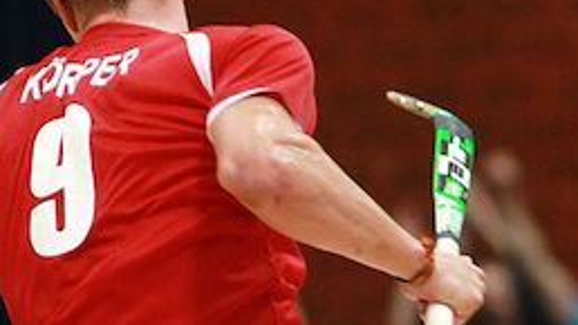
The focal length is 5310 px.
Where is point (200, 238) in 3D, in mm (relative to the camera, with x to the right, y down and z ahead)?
(-137, 118, 8202)

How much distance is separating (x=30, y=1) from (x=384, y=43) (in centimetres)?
164

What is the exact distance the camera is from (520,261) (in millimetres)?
20263

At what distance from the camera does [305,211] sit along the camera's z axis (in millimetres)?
7859

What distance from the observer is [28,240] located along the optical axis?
8374 millimetres

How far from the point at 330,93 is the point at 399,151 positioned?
46 centimetres

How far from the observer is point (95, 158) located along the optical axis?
8.29 meters

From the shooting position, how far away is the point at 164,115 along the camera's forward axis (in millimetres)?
8250

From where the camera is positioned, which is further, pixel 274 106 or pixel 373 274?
pixel 373 274

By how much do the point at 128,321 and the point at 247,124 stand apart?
0.45 m

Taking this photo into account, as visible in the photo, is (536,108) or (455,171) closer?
(455,171)

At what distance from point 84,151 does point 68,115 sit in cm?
10

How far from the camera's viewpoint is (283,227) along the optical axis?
25.9 ft

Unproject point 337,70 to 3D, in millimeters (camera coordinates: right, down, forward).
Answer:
(220, -419, 24244)

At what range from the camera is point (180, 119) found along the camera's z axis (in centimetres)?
824

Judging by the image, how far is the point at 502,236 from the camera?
2062 centimetres

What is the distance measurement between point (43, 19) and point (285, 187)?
16229 mm

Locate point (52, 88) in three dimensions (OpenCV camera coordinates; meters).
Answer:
(-0.38, -0.12, 8.49)

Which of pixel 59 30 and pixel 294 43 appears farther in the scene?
pixel 59 30

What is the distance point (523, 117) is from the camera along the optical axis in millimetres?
23872
